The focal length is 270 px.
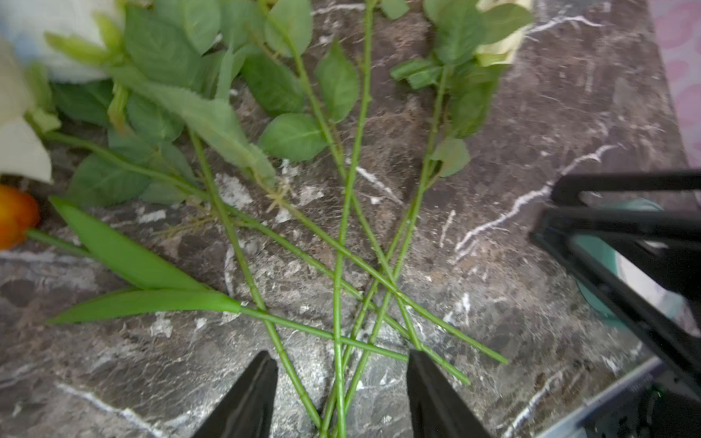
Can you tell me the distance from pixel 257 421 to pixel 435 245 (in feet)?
0.709

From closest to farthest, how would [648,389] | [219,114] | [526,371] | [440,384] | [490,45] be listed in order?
[440,384]
[219,114]
[490,45]
[526,371]
[648,389]

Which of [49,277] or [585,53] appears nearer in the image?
[49,277]

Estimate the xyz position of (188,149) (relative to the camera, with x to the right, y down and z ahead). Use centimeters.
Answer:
(-12.1, -4.9, 19.2)

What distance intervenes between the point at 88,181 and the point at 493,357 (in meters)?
0.359

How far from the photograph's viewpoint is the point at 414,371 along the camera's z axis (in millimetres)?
93

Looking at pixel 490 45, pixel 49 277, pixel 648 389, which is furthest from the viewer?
pixel 648 389

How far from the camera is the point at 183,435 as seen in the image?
0.581ft

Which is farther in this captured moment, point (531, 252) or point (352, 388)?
point (531, 252)

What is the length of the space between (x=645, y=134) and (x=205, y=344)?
58.0 centimetres

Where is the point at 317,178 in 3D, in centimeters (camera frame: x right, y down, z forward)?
(-2.8, -3.2, 22.2)

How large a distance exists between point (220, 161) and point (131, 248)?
79 millimetres

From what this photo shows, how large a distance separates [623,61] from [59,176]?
632 millimetres

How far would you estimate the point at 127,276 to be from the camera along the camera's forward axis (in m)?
0.162

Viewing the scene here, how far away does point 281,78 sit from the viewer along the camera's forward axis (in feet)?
0.626

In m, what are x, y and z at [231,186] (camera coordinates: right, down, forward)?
(-0.091, -0.023, 0.199)

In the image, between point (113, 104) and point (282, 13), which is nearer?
point (113, 104)

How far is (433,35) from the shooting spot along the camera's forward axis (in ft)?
0.897

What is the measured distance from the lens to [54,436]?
6.11 inches

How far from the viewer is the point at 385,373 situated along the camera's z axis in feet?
0.747

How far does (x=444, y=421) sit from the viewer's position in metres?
0.069

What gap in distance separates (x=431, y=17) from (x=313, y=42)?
5.17 inches

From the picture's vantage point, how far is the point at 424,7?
0.271 m
